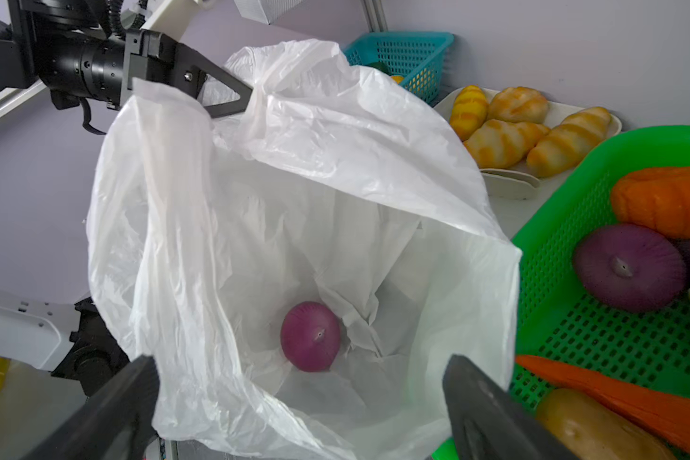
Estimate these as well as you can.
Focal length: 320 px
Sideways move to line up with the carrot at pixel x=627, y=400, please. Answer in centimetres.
Right 25.4 centimeters

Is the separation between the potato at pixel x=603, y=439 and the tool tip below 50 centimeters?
Yes

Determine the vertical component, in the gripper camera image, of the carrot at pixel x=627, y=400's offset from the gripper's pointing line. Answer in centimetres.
Down 15.7 centimeters

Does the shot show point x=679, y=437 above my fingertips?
No

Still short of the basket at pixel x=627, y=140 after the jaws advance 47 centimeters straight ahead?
No

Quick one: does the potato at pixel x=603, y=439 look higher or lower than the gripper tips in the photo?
Lower

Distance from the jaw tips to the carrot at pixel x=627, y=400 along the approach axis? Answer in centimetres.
8.7 centimeters

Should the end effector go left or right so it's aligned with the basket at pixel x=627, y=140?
Right

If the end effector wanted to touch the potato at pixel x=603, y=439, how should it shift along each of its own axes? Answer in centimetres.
Right 22.0 centimeters; down 16.4 centimeters; forward 6.5 centimeters

